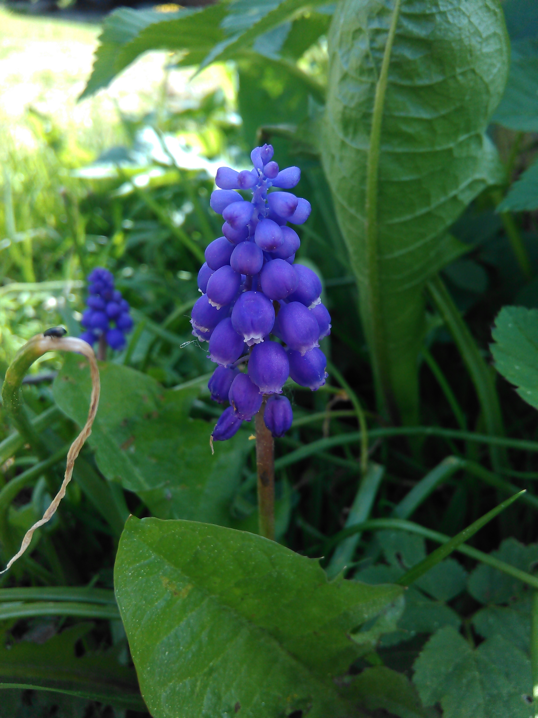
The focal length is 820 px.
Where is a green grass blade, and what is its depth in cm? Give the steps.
Position in the image: (452, 543)
Edge pixels: (400, 584), (524, 490)
Size in the image = sqrt((524 - 400)^2 + (584 - 490)^2) = 156 px
Real size: about 1.9 cm
Distance = focal length * real size / size in the image = 820 * 1.9 / 156 = 10.0 cm
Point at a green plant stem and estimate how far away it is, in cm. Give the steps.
Position in the image: (473, 368)
Edge pixels: (437, 277), (506, 465)
Size in the image = sqrt((506 - 437)^2 + (465 - 277)^2) = 200 px
Real size: about 3.3 cm
Distance = focal length * real size / size in the image = 820 * 3.3 / 200 = 13.5 cm
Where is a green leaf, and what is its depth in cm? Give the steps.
Position in the image: (155, 442)
Edge pixels: (63, 368), (229, 504)
Size in the image = sqrt((229 - 63)^2 + (504 - 368)^2) = 215 px
Real size: about 3.1 cm
Distance = focal length * real size / size in the image = 820 * 3.1 / 215 = 11.8 cm
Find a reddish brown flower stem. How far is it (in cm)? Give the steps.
Position in the image: (265, 474)
Edge pixels: (265, 397), (267, 538)
Size in the image = sqrt((267 - 265)^2 + (538 - 397)^2) = 141 px
Real size: about 1.7 cm
Distance = focal length * real size / size in the image = 820 * 1.7 / 141 = 9.9 cm
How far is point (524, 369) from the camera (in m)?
0.11
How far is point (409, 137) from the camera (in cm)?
11.5
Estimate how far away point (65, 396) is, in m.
0.12
